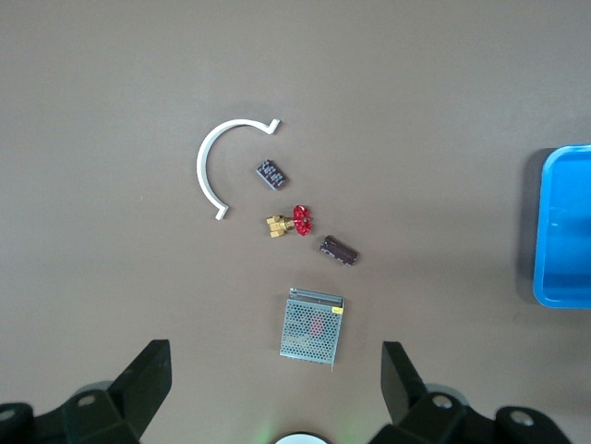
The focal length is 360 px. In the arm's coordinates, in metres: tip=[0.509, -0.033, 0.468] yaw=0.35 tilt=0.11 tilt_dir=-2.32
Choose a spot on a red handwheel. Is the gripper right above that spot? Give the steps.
Red handwheel: at (302, 221)
Going straight down, the gripper lands at: (319, 223)
Error right in the picture ≈ -0.026 m
Error up in the picture ≈ 0.010 m
Picture right, in the arm's axes = (cos(yaw), sin(yaw)) = (cos(0.35), sin(0.35)) = (0.939, 0.343)
Picture up, in the arm's axes = (-sin(yaw), cos(yaw)) = (-0.343, 0.939)
Move = error right * picture right + error up * picture up = -0.026 * (0.939, 0.343) + 0.010 * (-0.343, 0.939) = (-0.028, 0.000) m
Target = tip + move = (0.509, -0.033) + (-0.028, 0.000) = (0.481, -0.033) m
Distance to move = sqrt((-0.028)^2 + 0.000^2) = 0.028 m
Lined up (within 0.02 m)? 0.028 >= 0.02, so no
